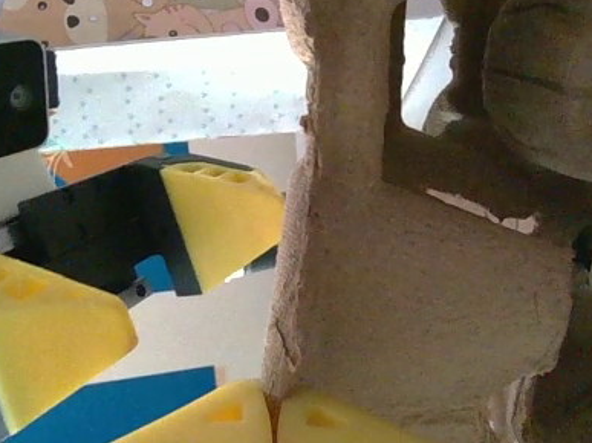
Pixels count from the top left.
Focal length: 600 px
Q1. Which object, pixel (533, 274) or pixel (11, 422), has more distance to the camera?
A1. pixel (11, 422)

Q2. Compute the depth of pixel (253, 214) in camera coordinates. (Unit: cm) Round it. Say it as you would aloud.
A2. twenty-four centimetres

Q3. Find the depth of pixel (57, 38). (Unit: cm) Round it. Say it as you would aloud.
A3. twenty-seven centimetres

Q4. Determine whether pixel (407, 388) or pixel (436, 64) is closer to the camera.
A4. pixel (407, 388)

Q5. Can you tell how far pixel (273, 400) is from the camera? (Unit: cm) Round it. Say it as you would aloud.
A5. eight centimetres

